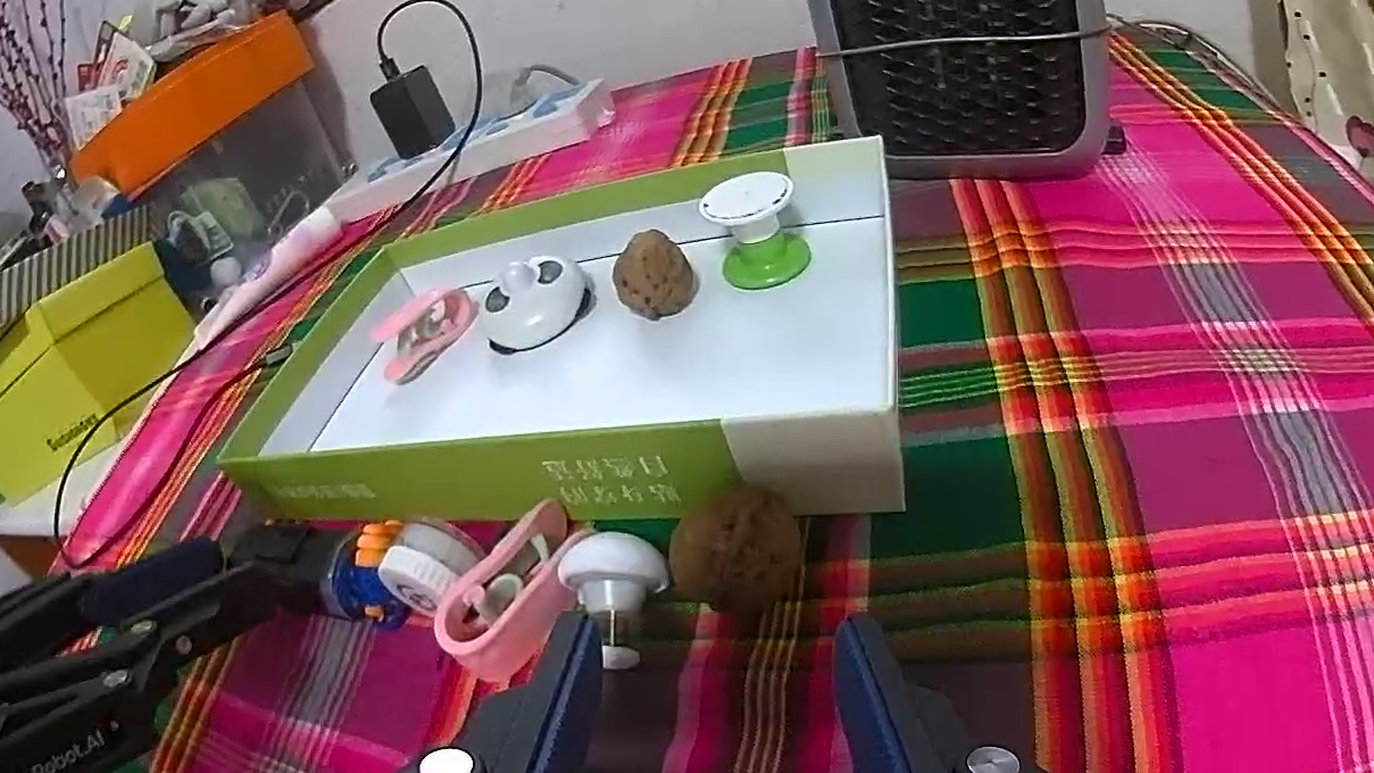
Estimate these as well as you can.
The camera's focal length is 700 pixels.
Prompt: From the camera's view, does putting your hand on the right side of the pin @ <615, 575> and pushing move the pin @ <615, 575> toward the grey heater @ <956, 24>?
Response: No.

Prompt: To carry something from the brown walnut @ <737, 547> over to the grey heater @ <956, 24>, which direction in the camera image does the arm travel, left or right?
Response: Right.

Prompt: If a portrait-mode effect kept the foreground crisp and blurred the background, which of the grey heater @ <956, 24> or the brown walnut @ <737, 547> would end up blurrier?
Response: The grey heater.

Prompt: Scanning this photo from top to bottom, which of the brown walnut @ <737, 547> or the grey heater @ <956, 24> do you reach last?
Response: The brown walnut.

